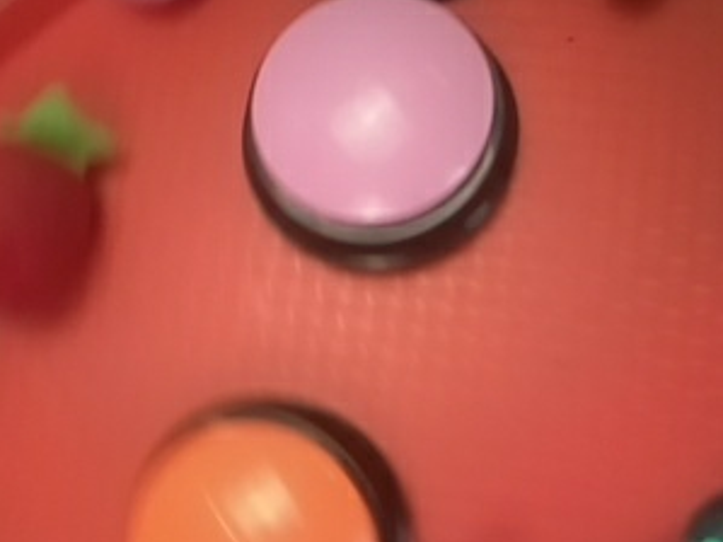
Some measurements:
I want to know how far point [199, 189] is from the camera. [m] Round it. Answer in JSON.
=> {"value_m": 0.27}
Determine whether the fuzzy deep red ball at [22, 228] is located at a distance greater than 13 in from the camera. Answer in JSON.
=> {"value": false}
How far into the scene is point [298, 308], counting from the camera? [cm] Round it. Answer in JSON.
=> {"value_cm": 26}
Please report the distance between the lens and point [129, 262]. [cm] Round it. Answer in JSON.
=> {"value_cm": 27}
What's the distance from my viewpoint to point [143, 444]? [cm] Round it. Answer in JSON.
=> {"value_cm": 26}
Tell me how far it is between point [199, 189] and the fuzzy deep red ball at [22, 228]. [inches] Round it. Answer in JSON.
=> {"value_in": 2}
